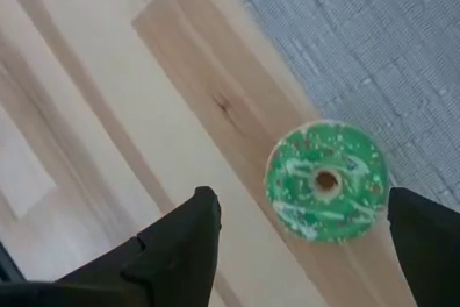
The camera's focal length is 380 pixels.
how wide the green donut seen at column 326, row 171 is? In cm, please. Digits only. 4.7
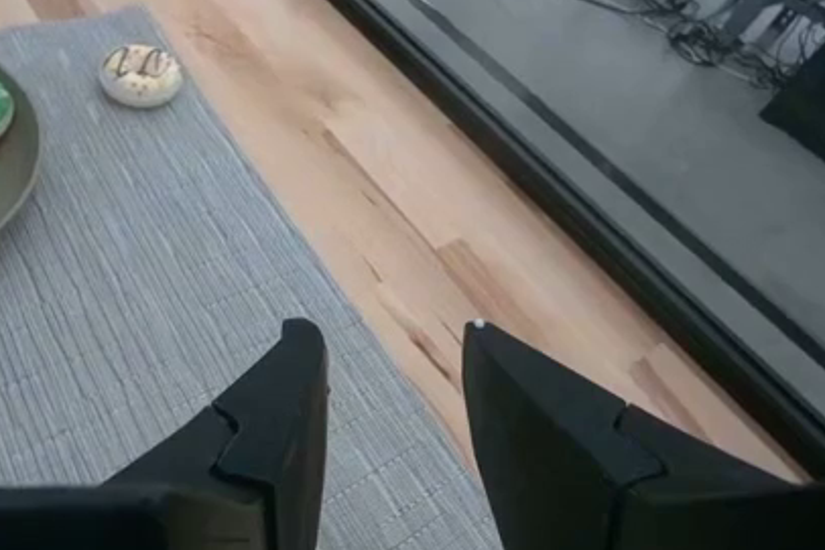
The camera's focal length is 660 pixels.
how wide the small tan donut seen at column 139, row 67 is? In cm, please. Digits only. 4.9
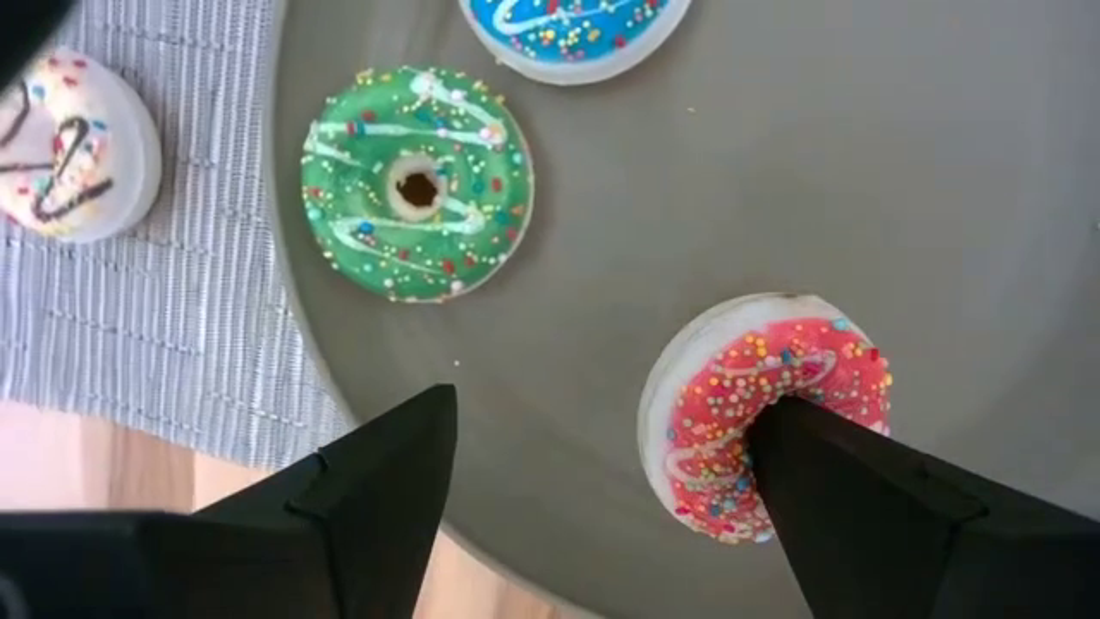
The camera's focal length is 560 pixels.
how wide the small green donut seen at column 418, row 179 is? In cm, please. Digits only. 4.6
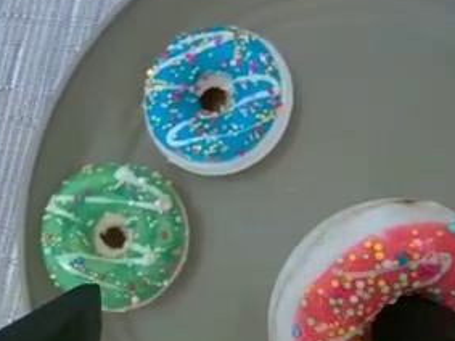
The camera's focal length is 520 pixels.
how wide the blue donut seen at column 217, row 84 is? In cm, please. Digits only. 4.7
